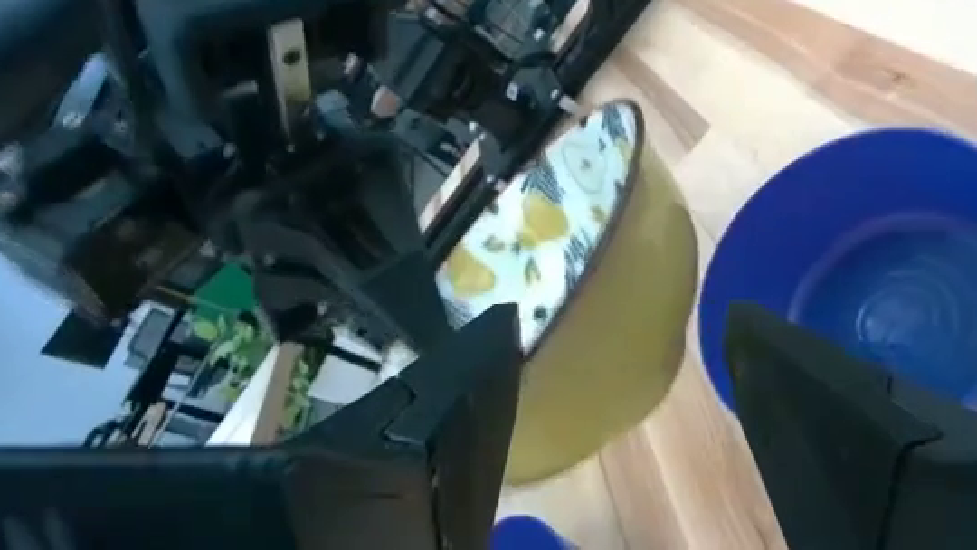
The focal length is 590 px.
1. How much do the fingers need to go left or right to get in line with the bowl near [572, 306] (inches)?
Left by 0.4 inches
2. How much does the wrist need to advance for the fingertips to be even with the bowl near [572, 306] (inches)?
1.2 inches
